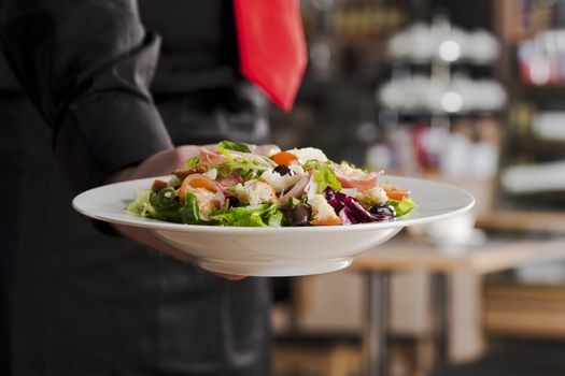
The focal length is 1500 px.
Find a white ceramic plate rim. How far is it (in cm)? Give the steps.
Position in the image: (182, 227)
Endpoints: (79, 211), (472, 204)
Size in the image = √((472 − 79)² + (211 − 204)²) = 393 px
Real size ≈ 26.7 cm
Depth = focal length × real size ÷ size in the image = 1500 × 26.7 ÷ 393 = 101.9 cm
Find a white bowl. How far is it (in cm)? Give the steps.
Position in the image: (277, 241)
Endpoints: (80, 212), (474, 202)
Size in the image = √((474 − 80)² + (212 − 202)²) = 394 px
Real size ≈ 27.0 cm
Depth = focal length × real size ÷ size in the image = 1500 × 27.0 ÷ 394 = 102.8 cm
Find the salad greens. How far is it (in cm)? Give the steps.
Position in the image: (270, 191)
Endpoints: (137, 191), (408, 193)
Size in the image = √((408 − 137)² + (193 − 191)²) = 271 px
Real size ≈ 19.5 cm
Depth = focal length × real size ÷ size in the image = 1500 × 19.5 ÷ 271 = 107.9 cm
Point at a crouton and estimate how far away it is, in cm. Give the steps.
Position in the image: (255, 192)
Endpoints: (236, 191), (276, 194)
Size in the image = √((276 − 236)² + (194 − 191)²) = 40 px
Real size ≈ 2.8 cm
Depth = focal length × real size ÷ size in the image = 1500 × 2.8 ÷ 40 = 105.0 cm
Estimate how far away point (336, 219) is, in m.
1.041
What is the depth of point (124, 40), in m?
1.263
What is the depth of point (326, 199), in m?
1.073
